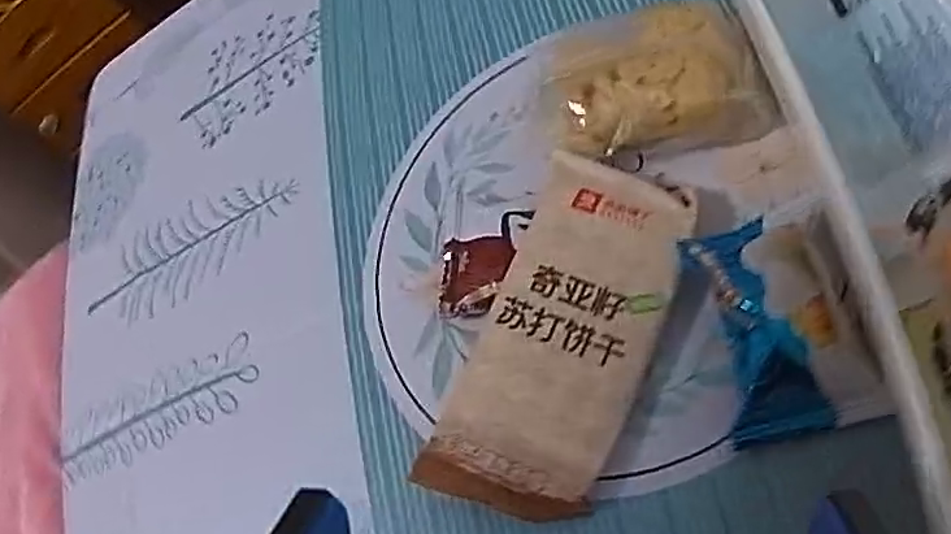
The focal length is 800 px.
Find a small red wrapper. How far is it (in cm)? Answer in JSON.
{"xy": [473, 273], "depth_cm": 29.8}
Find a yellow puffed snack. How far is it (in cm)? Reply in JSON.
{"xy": [652, 79], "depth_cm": 28.7}
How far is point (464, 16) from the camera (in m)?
0.376
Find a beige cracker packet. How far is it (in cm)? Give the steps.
Position in the image: (557, 343)
Opposite edges: (491, 507), (639, 177)
Size in the image = sqrt((639 - 491)^2 + (507 - 177)^2) = 362 px
Actual size ≈ 12.7 cm
Depth = focal length * actual size / size in the image = 800 * 12.7 / 362 = 28.1 cm
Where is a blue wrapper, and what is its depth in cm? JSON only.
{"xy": [765, 333], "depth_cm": 24.3}
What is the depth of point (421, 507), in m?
0.286
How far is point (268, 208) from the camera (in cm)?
37.3
